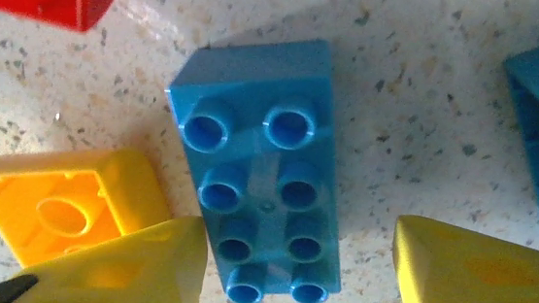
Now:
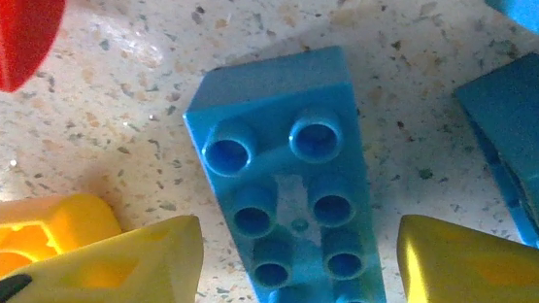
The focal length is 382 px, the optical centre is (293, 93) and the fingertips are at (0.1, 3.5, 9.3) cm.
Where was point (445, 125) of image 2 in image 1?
[495, 100]
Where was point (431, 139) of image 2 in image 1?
[479, 114]
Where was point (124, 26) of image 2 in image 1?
out of view
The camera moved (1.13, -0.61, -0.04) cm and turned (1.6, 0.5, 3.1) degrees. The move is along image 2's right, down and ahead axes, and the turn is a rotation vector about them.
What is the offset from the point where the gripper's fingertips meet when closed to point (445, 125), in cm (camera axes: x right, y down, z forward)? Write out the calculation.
In image 1: (495, 100)
Lens distortion: small
Without the rotation = (495, 100) rotated by (-1.6, -0.5, -3.1) degrees = (491, 100)
Shift in x = 491 - 445 = 46 px
Pixels from centre = 491 - 293 = 198 px
Depth = (focal length * move right - pixels from centre * move ahead) / shift = (382 * 1.13 - 198 * (-0.04)) / 46 = (431.66 - (-7.92)) / 46 = 439.58 / 46 = 9.6 cm
Right of the camera = (x - centre x) * depth / focal length = (445 - 293) * 9.6 / 382 = 3.8 cm
Down from the camera = (y - centre y) * depth / focal length = (125 - 93) * 9.6 / 382 = 0.8 cm
Offset = (right, down, depth) - fingertips = (3.8, 0.8, 9.6) - (0.1, 3.5, 9.3) = (3.7, -2.7, 0.3) cm
Is that point where the fingertips would close? no
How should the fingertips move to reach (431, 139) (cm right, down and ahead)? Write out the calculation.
In image 1: (479, 114)
Lens distortion: small
Without the rotation = (479, 114) rotated by (-1.6, -0.5, -3.1) degrees = (476, 115)
Shift in x = 476 - 431 = 45 px
Pixels from centre = 476 - 293 = 183 px
Depth = (focal length * move right - pixels from centre * move ahead) / shift = (382 * 1.13 - 183 * (-0.04)) / 45 = (431.66 - (-7.32)) / 45 = 438.98 / 45 = 9.8 cm
Right of the camera = (x - centre x) * depth / focal length = (431 - 293) * 9.8 / 382 = 3.5 cm
Down from the camera = (y - centre y) * depth / focal length = (139 - 93) * 9.8 / 382 = 1.2 cm
Offset = (right, down, depth) - fingertips = (3.5, 1.2, 9.8) - (0.1, 3.5, 9.3) = (3.4, -2.3, 0.5) cm
Is that point where the fingertips would close? maybe
